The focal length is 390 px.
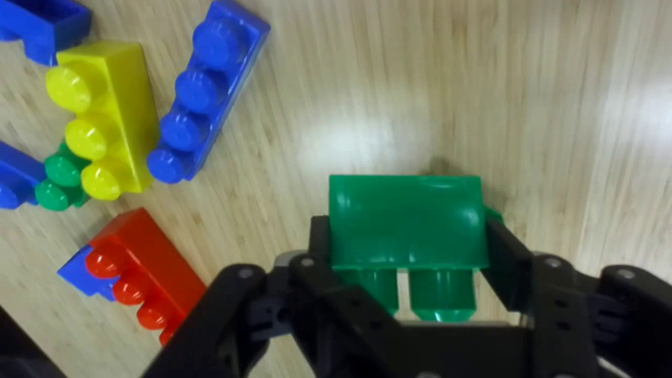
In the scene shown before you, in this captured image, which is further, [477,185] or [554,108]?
[554,108]

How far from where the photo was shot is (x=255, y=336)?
0.12 metres

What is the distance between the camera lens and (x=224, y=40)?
0.684 ft

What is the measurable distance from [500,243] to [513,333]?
55mm

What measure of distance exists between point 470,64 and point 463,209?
0.382 feet

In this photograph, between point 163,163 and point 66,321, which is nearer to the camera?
point 163,163

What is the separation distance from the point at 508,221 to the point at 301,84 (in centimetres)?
17.8

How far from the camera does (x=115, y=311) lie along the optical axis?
45.3 centimetres

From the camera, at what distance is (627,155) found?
0.24 metres

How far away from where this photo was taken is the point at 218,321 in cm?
9.4

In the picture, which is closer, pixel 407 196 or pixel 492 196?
pixel 407 196

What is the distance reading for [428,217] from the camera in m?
0.15

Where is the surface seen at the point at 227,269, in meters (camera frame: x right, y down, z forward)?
(-0.033, 0.024, 0.116)

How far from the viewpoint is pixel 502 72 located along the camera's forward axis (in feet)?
0.75

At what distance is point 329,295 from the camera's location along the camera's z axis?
0.10 m

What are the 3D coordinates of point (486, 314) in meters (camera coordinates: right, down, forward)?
(0.132, 0.108, 0.337)

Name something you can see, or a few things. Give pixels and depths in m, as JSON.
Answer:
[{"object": "green block", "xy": [409, 223], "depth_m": 0.151}]

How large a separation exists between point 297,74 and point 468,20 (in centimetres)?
10.7
